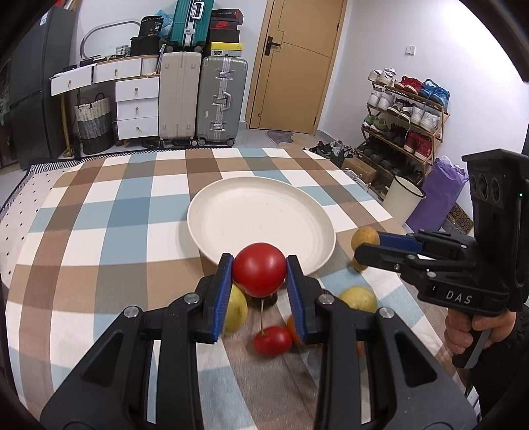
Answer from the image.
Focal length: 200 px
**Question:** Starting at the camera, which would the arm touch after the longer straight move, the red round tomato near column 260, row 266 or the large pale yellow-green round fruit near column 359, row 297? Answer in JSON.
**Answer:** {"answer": "the large pale yellow-green round fruit"}

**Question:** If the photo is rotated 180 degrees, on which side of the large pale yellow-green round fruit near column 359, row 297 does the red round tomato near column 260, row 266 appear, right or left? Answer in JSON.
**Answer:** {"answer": "right"}

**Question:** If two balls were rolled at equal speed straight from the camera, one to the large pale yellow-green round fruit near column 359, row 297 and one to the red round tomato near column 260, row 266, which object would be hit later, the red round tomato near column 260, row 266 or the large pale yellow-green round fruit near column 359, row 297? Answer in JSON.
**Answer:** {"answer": "the large pale yellow-green round fruit"}

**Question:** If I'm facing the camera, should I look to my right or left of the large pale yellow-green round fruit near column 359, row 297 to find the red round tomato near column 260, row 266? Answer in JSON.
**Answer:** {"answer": "right"}

